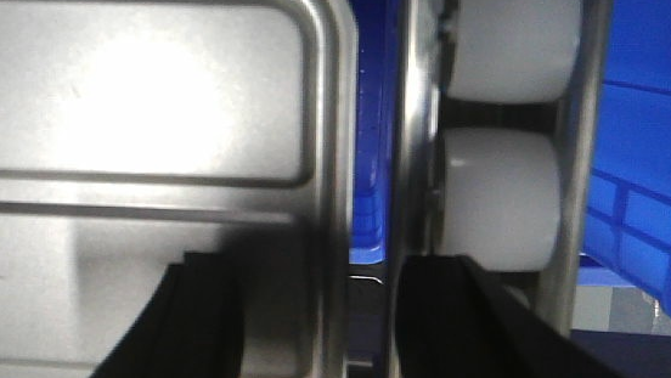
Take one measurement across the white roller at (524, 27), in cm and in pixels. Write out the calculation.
Real span ~ 2.4 cm
Edges: (455, 22), (579, 31)
Apparent span = sqrt((579 - 455)**2 + (31 - 22)**2) = 124 px
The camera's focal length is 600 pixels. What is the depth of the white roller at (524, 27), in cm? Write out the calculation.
Depth = focal length * real span / apparent span = 600 * 2.4 / 124 = 11.6 cm
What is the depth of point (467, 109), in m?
0.133
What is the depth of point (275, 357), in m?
0.130
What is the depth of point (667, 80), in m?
0.357
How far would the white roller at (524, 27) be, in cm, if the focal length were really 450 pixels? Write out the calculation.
Depth = focal length * real span / apparent span = 450 * 2.4 / 124 = 8.7 cm
